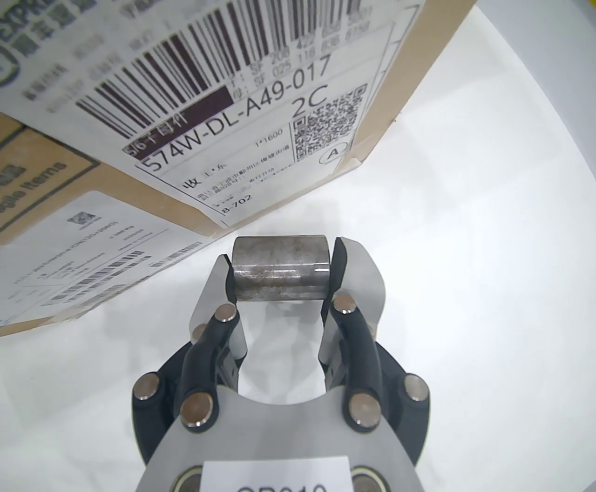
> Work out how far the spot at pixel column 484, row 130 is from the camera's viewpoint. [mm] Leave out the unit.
167
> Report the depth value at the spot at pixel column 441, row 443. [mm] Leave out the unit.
158
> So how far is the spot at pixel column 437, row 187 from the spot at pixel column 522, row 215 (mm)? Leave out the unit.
73
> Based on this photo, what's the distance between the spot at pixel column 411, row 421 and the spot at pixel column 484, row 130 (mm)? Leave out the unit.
217
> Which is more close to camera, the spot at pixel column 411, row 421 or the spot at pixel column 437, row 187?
spot at pixel column 411, row 421
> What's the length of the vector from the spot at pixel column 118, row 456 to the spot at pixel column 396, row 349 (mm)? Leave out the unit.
222
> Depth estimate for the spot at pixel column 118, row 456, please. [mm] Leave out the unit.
159
